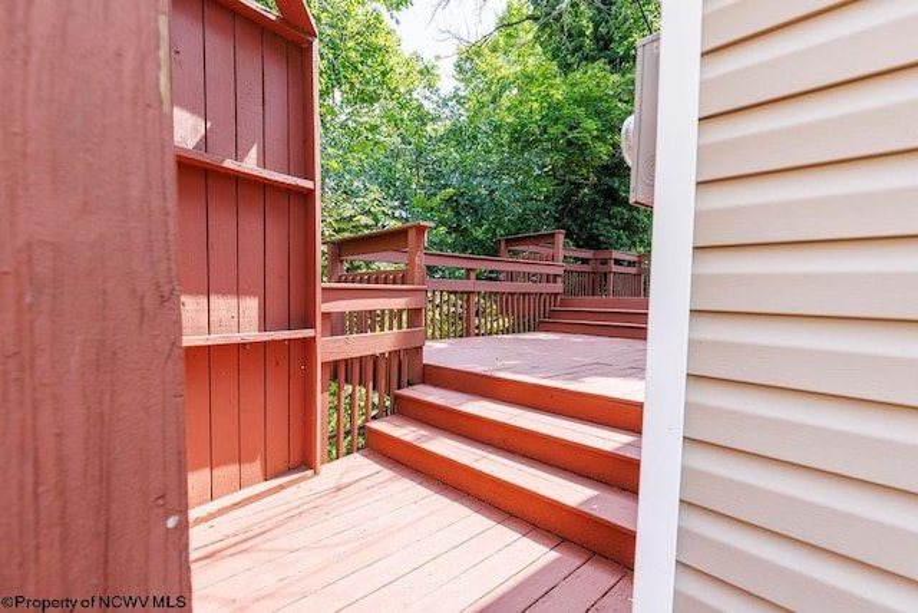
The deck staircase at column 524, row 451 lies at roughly 231 cm from the camera.
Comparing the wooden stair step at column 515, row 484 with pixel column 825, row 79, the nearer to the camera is pixel column 825, row 79.
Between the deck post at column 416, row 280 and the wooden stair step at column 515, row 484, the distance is 133 cm.
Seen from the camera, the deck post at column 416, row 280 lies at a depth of 299 cm.
